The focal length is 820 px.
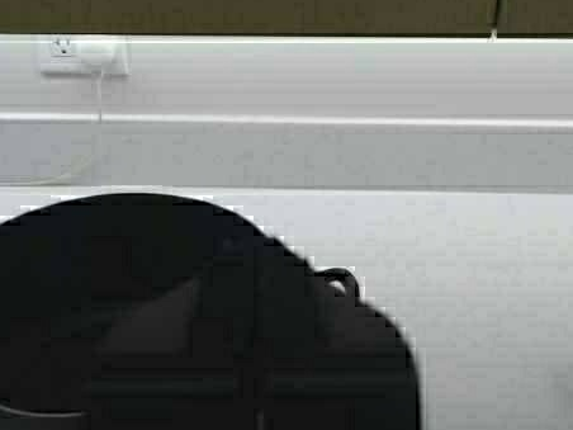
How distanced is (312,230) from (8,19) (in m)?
0.44

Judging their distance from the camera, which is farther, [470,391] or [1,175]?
[1,175]

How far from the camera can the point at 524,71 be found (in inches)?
36.08

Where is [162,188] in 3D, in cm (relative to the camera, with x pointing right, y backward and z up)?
(-15.4, -101.6, 3.3)

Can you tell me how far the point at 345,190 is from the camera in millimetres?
1012

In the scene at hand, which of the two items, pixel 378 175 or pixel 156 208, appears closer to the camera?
pixel 156 208

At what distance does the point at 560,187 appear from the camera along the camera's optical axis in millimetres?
974

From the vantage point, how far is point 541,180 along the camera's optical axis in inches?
38.09

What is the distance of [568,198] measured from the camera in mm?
986

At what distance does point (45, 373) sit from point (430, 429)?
32.6 centimetres

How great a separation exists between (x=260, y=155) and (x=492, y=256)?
301 mm

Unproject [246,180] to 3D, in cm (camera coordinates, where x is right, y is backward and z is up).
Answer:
(-5.0, -101.2, 4.2)

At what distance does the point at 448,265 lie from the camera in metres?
0.87

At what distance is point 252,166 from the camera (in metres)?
1.00

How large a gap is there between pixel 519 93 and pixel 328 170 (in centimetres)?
23.9

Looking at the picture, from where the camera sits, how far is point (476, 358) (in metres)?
0.74

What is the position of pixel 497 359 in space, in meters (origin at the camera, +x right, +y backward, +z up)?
(0.191, -0.740, -0.132)

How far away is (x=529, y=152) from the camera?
0.96 metres

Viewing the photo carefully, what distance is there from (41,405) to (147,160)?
0.41m

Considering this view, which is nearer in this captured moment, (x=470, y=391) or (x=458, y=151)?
(x=470, y=391)

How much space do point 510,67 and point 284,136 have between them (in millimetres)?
271
